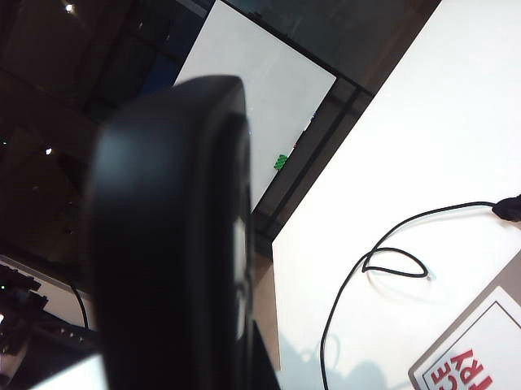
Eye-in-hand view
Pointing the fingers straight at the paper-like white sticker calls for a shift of 5.7 inches right and 5.3 inches down.
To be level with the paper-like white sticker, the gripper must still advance 3.5 inches.
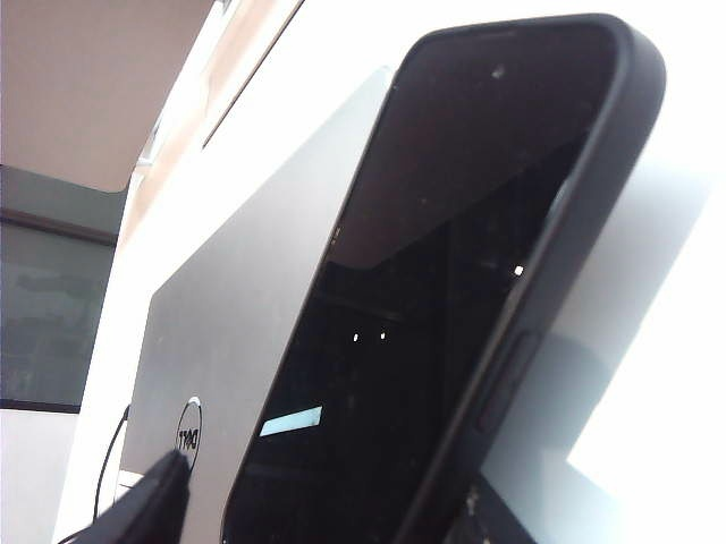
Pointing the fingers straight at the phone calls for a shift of 1.3 inches right and 2.2 inches up.
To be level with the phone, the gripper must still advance 1.1 inches.
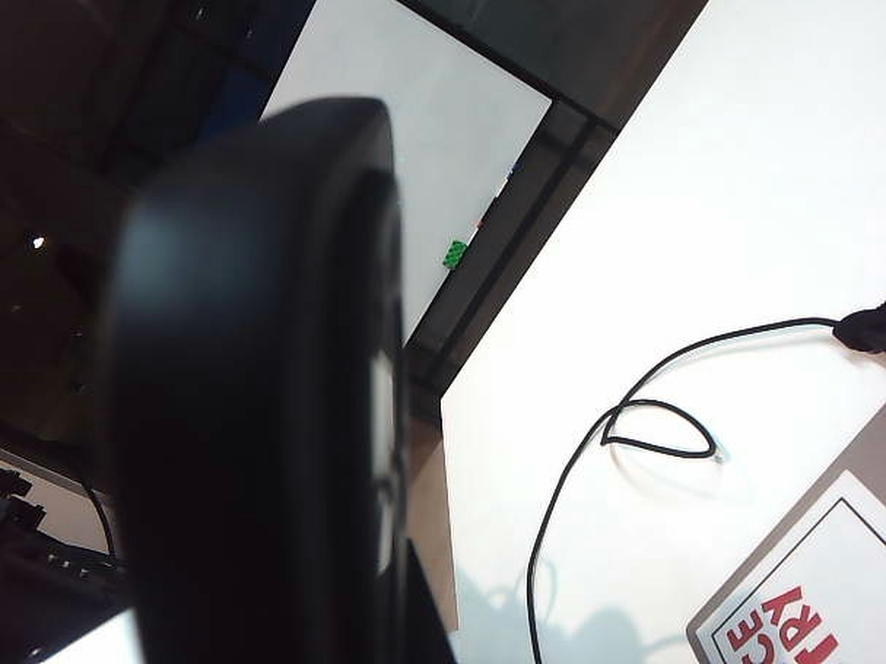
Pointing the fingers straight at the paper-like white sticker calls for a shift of 5.6 inches right and 5.1 inches down.
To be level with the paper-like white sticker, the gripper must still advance 3.4 inches.
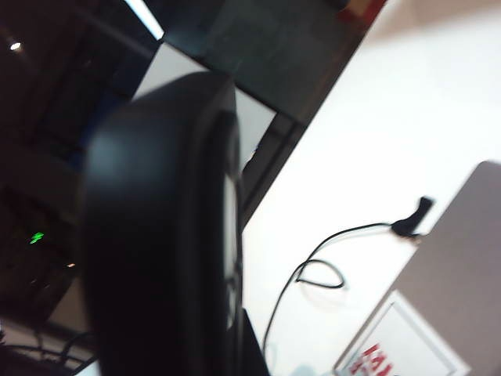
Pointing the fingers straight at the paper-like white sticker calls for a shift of 4.6 inches right and 6.5 inches down.
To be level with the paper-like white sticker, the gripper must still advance 4.3 inches.
